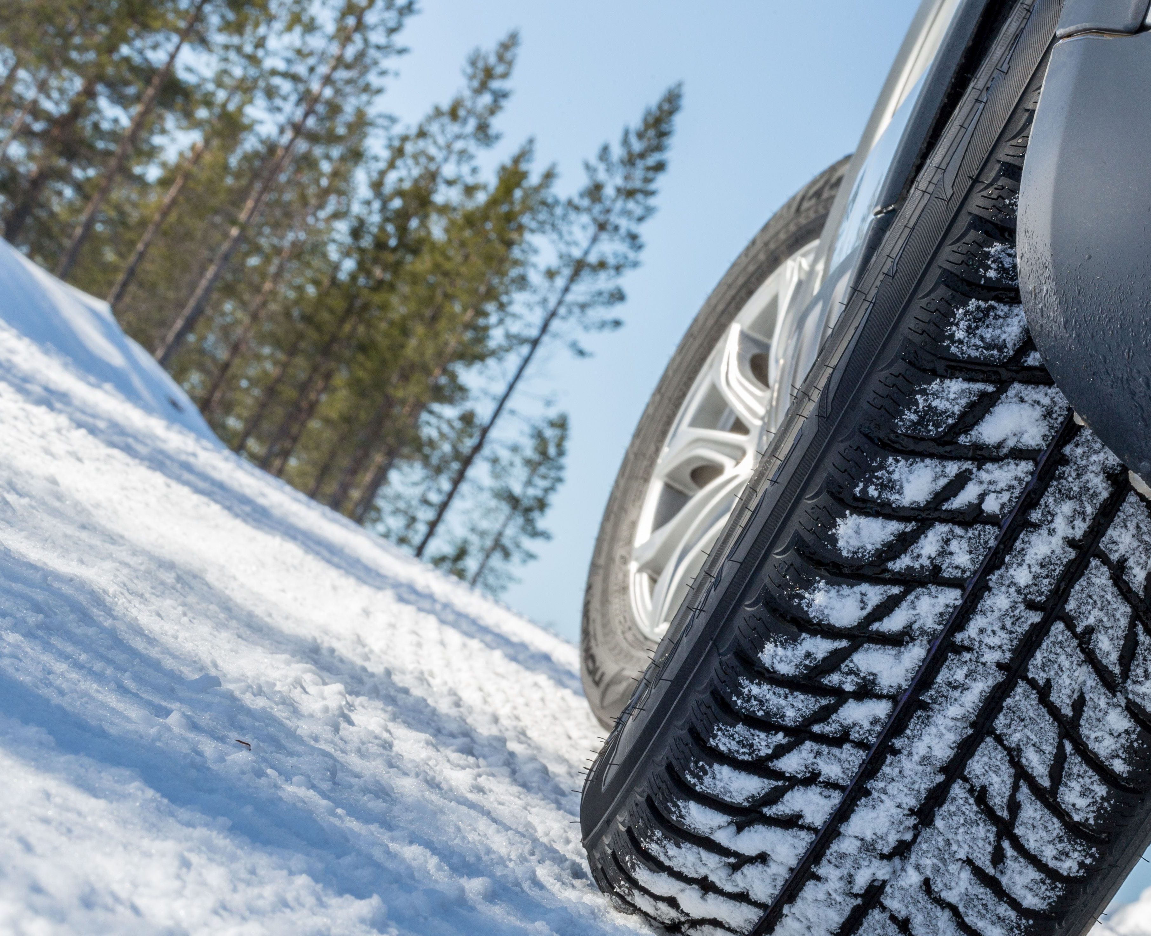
**How long is the winter tire @ (668, 402) please? Tell me briefly.**
That's around 66 cm.

